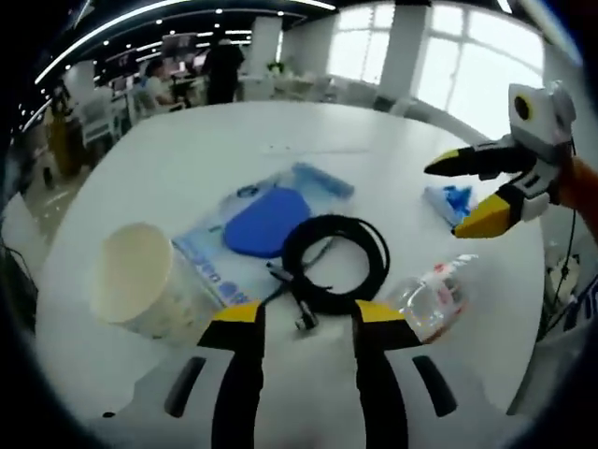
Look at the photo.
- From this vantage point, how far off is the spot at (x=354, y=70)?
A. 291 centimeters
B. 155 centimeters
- A.
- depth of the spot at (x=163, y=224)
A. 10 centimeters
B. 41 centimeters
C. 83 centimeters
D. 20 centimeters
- D.
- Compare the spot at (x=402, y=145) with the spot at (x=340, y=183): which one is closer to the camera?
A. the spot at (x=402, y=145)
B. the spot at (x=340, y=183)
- B.
